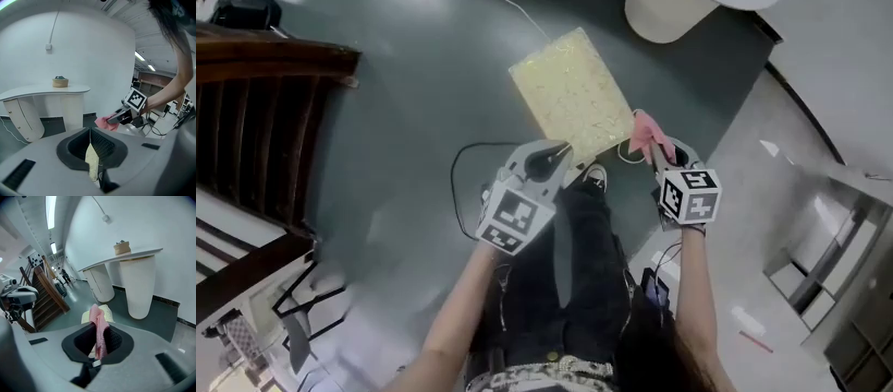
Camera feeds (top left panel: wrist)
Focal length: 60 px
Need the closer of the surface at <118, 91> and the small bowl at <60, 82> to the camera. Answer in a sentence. Between the surface at <118, 91> and the small bowl at <60, 82>, the one more in the foreground is the small bowl at <60, 82>.
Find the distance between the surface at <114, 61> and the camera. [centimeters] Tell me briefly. The surface at <114, 61> sits 111.0 centimetres from the camera.
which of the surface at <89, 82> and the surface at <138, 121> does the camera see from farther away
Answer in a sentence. Of the surface at <89, 82> and the surface at <138, 121>, the one with the larger depth is the surface at <89, 82>.
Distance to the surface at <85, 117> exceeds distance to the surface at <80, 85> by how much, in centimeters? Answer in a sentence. How much farther the surface at <85, 117> is than the surface at <80, 85> from the camera: 54.7 centimetres.
